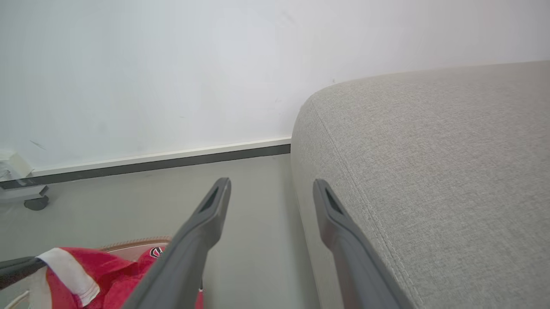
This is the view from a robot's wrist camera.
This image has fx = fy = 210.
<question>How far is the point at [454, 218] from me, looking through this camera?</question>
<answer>162 mm.</answer>
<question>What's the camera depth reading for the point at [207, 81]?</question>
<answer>600 mm.</answer>
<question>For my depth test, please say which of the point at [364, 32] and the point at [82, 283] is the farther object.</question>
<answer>The point at [364, 32].</answer>
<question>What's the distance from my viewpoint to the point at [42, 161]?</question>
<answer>725 mm.</answer>
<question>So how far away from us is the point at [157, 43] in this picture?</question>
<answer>528 mm.</answer>
